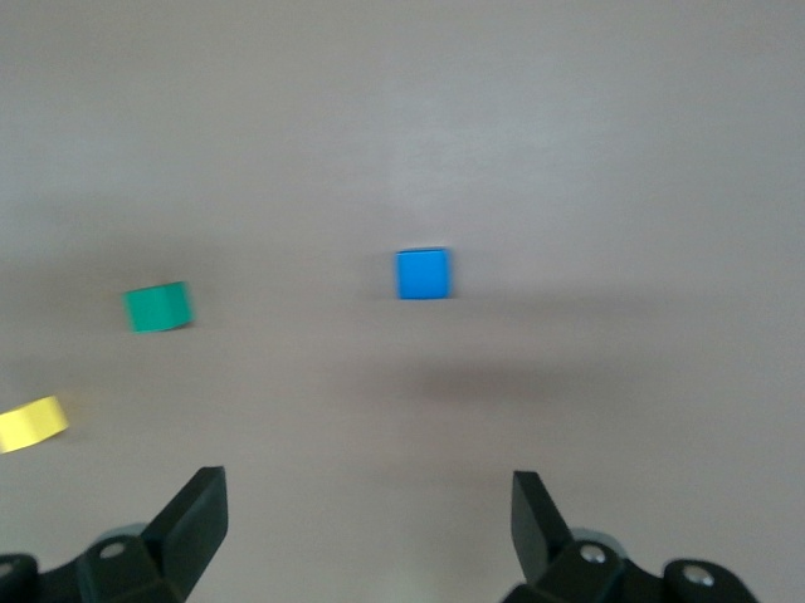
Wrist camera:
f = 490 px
1. Which side of the fingers is the block at [423, 269] on, and how far over?
right by 1.2 inches
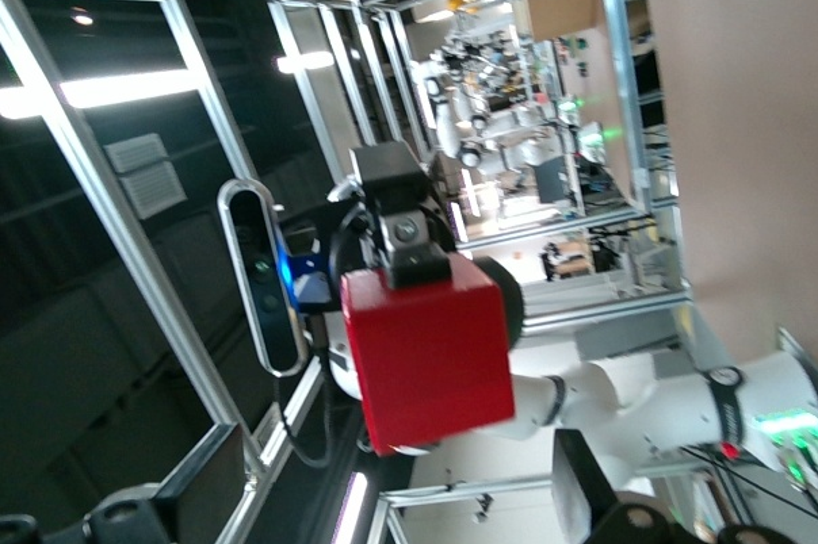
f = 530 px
2. Which side of the fingers is the red block at [428, 345] on, and how far over?
right by 0.3 inches
